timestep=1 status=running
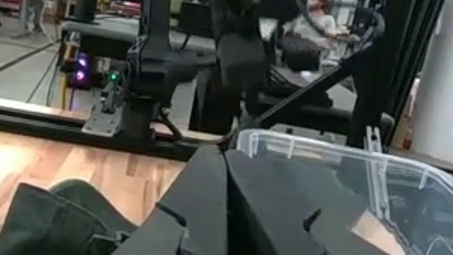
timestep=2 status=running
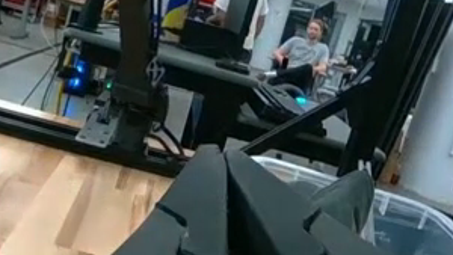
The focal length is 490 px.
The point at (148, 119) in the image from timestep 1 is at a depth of 80.9 cm.
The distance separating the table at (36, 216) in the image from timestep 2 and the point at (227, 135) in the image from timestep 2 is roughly 59.6 cm.
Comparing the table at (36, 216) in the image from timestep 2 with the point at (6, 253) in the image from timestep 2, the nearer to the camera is the point at (6, 253) in the image from timestep 2.
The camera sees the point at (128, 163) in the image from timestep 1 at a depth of 76.7 cm.
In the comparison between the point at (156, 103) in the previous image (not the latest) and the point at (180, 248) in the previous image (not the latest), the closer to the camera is the point at (180, 248) in the previous image (not the latest).
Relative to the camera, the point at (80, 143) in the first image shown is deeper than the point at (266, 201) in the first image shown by 72.1 cm.
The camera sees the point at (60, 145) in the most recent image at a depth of 79.6 cm.
